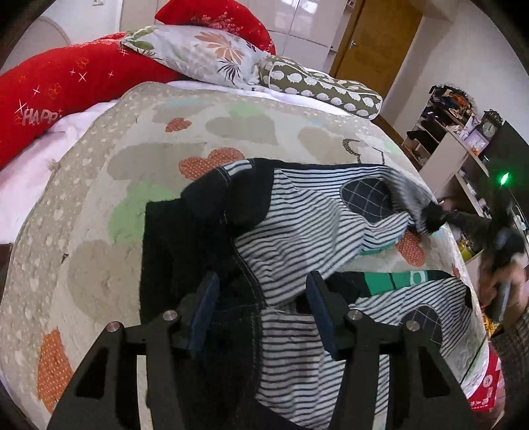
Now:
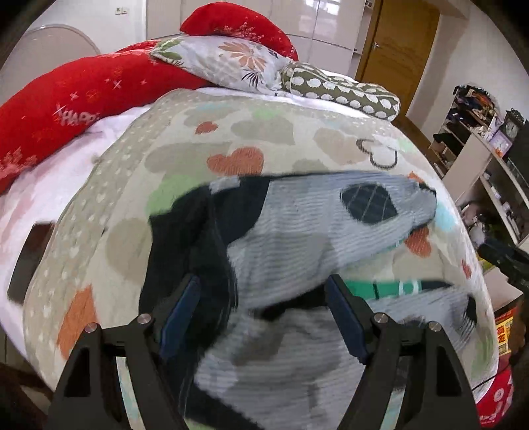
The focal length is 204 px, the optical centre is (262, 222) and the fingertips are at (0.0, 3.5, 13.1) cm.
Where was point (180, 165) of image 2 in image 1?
[147, 171]
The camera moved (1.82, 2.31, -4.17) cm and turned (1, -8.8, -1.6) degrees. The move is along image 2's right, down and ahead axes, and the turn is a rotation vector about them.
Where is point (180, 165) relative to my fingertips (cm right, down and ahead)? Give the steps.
Same point in image 1: (147, 171)
Lens distortion: too large to triangulate
Estimated depth ≈ 29.1 cm
Right of the camera ≈ -12.9 cm
Down from the camera ≈ -8.8 cm
From the fingertips = (right, down, depth) - fingertips = (-12.9, -8.8, 29.1) - (0.0, 3.5, 13.1) = (-12.9, -12.3, 16.0) cm
Between the fingers? no
